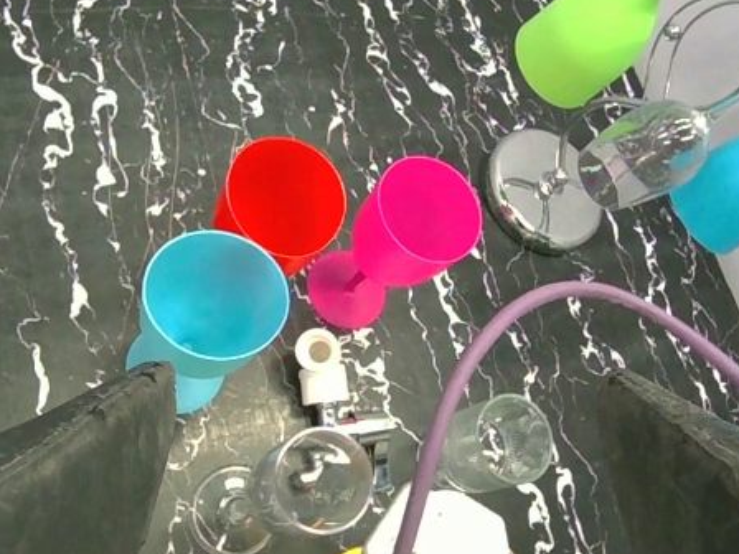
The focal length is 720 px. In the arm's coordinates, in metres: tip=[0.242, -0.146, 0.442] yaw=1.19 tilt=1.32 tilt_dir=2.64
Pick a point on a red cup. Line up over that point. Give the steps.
Red cup: at (282, 203)
Going straight down, the gripper lands at: (135, 542)
Gap right in the picture ≈ 0.056 m
Gap up in the picture ≈ 0.226 m
Picture right, in the arm's axes = (cos(yaw), sin(yaw)) = (cos(1.19), sin(1.19)) = (0.372, 0.928)
Picture up, in the arm's axes = (-sin(yaw), cos(yaw)) = (-0.928, 0.372)
Move = gap right × picture right + gap up × picture up = 0.056 × (0.372, 0.928) + 0.226 × (-0.928, 0.372) = (-0.189, 0.136) m
New position = tip + move = (0.242, -0.146) + (-0.189, 0.136) = (0.053, -0.010) m
Distance to move = √((-0.189)² + 0.136²) = 0.233 m
Lined up before the move (within 0.02 m)? 0.233 ≥ 0.02, so no
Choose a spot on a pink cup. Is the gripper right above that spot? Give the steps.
Pink cup: at (419, 223)
Going straight down, the gripper lands at: (135, 542)
Gap right in the picture ≈ 0.166 m
Gap up in the picture ≈ 0.234 m
Picture right, in the arm's axes = (cos(yaw), sin(yaw)) = (cos(1.19), sin(1.19)) = (0.372, 0.928)
Picture up, in the arm's axes = (-sin(yaw), cos(yaw)) = (-0.928, 0.372)
Move = gap right × picture right + gap up × picture up = 0.166 × (0.372, 0.928) + 0.234 × (-0.928, 0.372) = (-0.155, 0.241) m
New position = tip + move = (0.242, -0.146) + (-0.155, 0.241) = (0.087, 0.095) m
Distance to move = √((-0.155)² + 0.241²) = 0.287 m
Lined up (within 0.02 m)? 0.287 ≥ 0.02, so no
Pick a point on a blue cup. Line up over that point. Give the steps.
Blue cup: at (215, 294)
Going straight down, the gripper lands at: (135, 542)
Gap right in the picture ≈ 0.016 m
Gap up in the picture ≈ 0.150 m
Picture right, in the arm's axes = (cos(yaw), sin(yaw)) = (cos(1.19), sin(1.19)) = (0.372, 0.928)
Picture up, in the arm's axes = (-sin(yaw), cos(yaw)) = (-0.928, 0.372)
Move = gap right × picture right + gap up × picture up = 0.016 × (0.372, 0.928) + 0.150 × (-0.928, 0.372) = (-0.133, 0.071) m
New position = tip + move = (0.242, -0.146) + (-0.133, 0.071) = (0.109, -0.075) m
Distance to move = √((-0.133)² + 0.071²) = 0.151 m
Lined up before the move (within 0.02 m)? 0.151 ≥ 0.02, so no
